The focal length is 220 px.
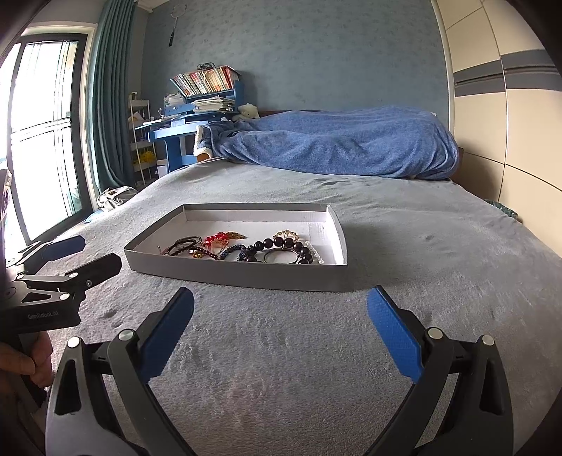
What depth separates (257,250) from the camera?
300mm

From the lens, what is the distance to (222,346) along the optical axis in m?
0.16

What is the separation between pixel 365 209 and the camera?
1.530 feet

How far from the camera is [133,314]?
0.19 m

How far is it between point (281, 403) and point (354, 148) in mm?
1019

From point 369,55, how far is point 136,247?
204.7 centimetres

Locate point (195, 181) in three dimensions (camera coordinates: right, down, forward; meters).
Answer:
(-0.305, -0.181, 0.740)

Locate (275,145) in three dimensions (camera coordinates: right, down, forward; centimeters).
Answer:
(-1.4, -43.1, 103.4)

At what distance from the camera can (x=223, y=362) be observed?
0.15 metres

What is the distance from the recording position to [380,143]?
2.912 feet

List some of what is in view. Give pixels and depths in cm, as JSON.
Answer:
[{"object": "rumpled blue blanket", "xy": [334, 144], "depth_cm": 93.9}, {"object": "blue desk", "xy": [176, 133], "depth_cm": 144.7}]

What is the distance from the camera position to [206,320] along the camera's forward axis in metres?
0.19

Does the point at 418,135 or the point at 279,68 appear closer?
the point at 418,135

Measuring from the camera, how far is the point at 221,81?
1438 millimetres

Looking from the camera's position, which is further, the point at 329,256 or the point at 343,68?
the point at 343,68

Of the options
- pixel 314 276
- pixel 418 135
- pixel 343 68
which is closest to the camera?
pixel 314 276

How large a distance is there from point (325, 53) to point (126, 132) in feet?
6.44

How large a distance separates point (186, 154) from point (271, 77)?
111.8cm
